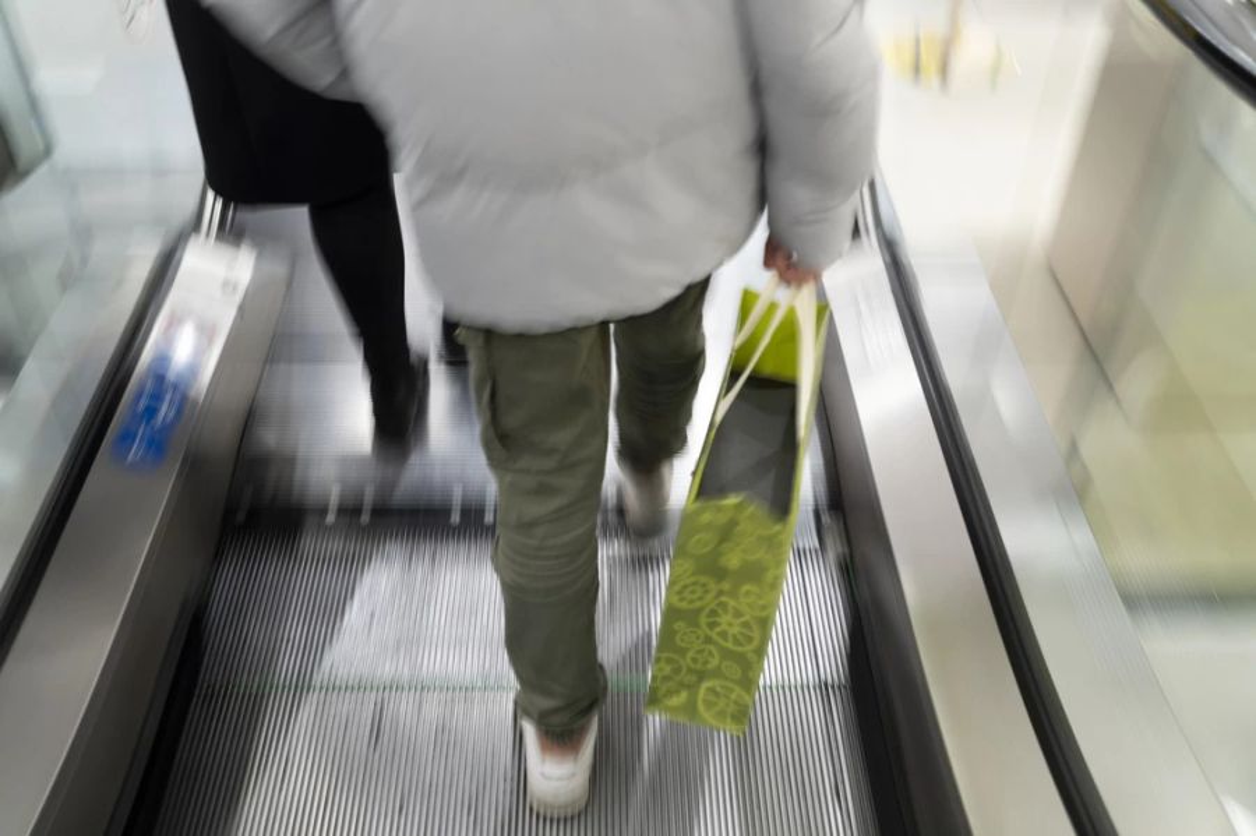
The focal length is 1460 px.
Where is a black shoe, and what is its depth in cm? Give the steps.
Position in the image: (399, 402)
Opposite edges: (388, 444), (409, 363)
Size in the image = sqrt((409 - 388)^2 + (444 - 363)^2) = 84 px
Real size ≈ 13.8 cm
Depth = focal length * real size / size in the image = 1460 * 13.8 / 84 = 239.9 cm
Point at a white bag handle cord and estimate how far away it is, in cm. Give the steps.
Position in the image: (804, 346)
Opposite edges: (791, 288), (797, 437)
Size in the image = sqrt((797 - 791)^2 + (437 - 288)^2) = 149 px
Real size ≈ 17.1 cm
Depth = focal length * real size / size in the image = 1460 * 17.1 / 149 = 167.6 cm
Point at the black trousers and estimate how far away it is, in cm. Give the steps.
Position in the image: (369, 271)
Opposite edges: (352, 197), (392, 377)
Size in the image = sqrt((392 - 352)^2 + (377 - 197)^2) = 184 px
Real size ≈ 27.0 cm
Depth = focal length * real size / size in the image = 1460 * 27.0 / 184 = 214.2 cm
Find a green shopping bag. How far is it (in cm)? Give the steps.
Position in the image: (738, 515)
Opposite edges: (692, 720), (793, 289)
Size in the image = sqrt((793 - 692)^2 + (720 - 289)^2) = 443 px
Real size ≈ 52.8 cm
Depth = focal length * real size / size in the image = 1460 * 52.8 / 443 = 174.0 cm
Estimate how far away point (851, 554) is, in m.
2.262
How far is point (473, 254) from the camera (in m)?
1.474
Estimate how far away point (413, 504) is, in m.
2.356
